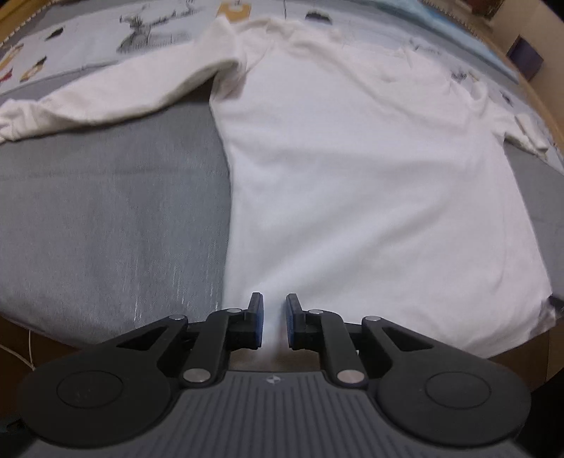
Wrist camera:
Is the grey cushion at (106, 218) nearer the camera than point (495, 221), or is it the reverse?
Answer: The grey cushion at (106, 218).
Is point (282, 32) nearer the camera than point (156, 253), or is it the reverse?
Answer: Point (156, 253).
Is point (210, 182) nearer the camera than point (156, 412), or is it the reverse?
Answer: Point (156, 412).
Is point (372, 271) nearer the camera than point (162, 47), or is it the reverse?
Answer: Point (372, 271).
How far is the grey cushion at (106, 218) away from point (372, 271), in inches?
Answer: 8.7 in.
